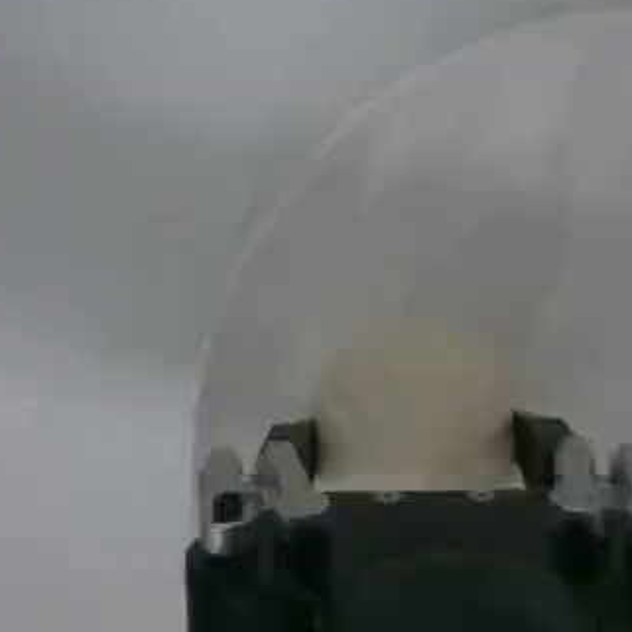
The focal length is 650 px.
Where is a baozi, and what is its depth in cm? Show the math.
Pixel: (420, 394)
Edges: (311, 409), (508, 402)
Apparent span = √((508 - 311)² + (409 - 402)²) = 197 px
True span ≈ 6.2 cm
Distance = focal length · true span / apparent span = 650 · 6.2 / 197 = 20.5 cm
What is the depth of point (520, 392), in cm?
23.4
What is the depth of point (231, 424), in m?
0.231
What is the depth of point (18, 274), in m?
0.253
